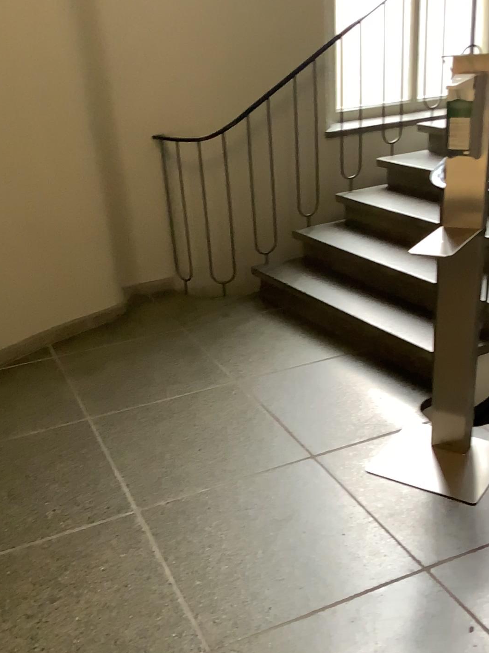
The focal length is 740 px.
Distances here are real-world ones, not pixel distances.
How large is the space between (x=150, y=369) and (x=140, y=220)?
46.2 inches

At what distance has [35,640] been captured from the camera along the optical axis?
1.95 metres

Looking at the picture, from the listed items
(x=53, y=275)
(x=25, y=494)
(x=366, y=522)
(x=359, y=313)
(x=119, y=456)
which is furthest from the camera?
(x=53, y=275)

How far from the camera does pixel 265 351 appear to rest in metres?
3.63

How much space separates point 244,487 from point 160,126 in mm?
2446

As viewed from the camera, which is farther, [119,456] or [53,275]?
[53,275]

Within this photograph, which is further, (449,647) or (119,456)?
(119,456)

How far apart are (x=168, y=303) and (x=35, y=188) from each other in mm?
1069

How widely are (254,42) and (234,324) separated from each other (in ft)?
5.48

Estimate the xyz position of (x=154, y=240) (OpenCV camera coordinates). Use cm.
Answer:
(-54, -51, 442)

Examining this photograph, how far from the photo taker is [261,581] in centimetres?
211

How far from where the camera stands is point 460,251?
2370mm

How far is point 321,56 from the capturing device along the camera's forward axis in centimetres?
461

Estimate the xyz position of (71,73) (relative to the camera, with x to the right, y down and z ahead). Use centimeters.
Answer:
(-85, -124, 370)

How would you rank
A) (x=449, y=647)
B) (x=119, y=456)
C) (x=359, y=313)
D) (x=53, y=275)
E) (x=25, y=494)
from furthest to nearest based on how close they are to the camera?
(x=53, y=275), (x=359, y=313), (x=119, y=456), (x=25, y=494), (x=449, y=647)

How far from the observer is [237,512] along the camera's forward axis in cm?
243

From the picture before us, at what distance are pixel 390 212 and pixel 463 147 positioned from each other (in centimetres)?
188

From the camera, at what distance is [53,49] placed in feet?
11.8

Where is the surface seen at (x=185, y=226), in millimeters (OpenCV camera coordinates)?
(-356, -599, 4490)

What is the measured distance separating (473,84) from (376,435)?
1305 mm

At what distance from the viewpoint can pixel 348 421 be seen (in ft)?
9.64

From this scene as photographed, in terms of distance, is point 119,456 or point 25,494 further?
point 119,456

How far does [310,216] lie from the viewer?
15.8 ft
